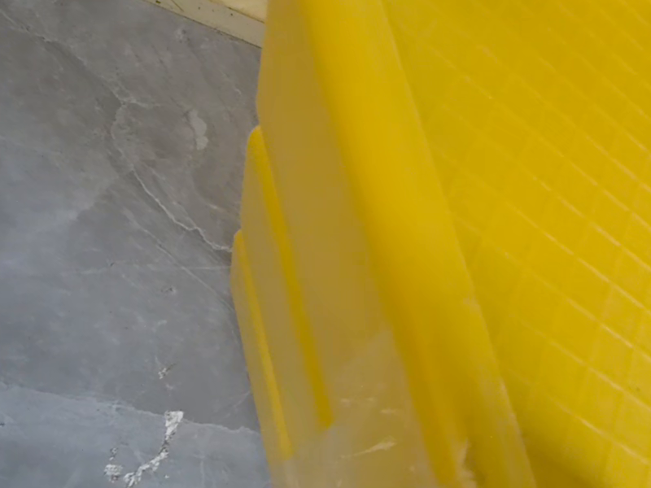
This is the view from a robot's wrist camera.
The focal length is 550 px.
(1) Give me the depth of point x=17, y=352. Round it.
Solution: 29 centimeters.
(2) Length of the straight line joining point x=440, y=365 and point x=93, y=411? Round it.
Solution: 24 centimeters.
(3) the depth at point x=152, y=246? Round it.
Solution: 32 centimeters.
